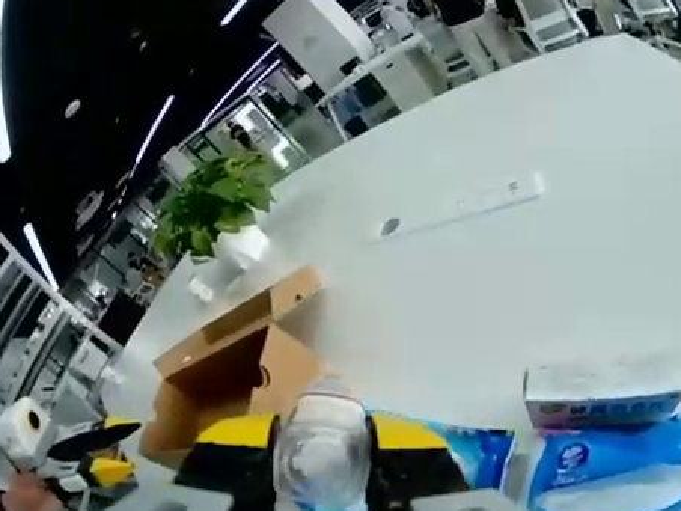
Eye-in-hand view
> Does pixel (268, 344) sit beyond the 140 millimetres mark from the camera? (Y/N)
Y
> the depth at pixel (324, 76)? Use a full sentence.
The camera is separated from pixel (324, 76) by 4915 millimetres.
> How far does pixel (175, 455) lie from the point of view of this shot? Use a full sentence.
The estimated depth of pixel (175, 455) from the camera is 307 millimetres.
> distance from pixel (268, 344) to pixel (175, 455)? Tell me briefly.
Straight-line distance, pixel (268, 344) to pixel (175, 455): 207 millimetres.
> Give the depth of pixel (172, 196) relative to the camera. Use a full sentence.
The depth of pixel (172, 196) is 657 millimetres.
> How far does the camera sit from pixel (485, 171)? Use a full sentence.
Pixel (485, 171) appears at a camera distance of 453 millimetres.
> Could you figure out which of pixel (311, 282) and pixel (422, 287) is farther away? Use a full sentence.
Comparing pixel (422, 287) and pixel (311, 282), the more distant object is pixel (311, 282).
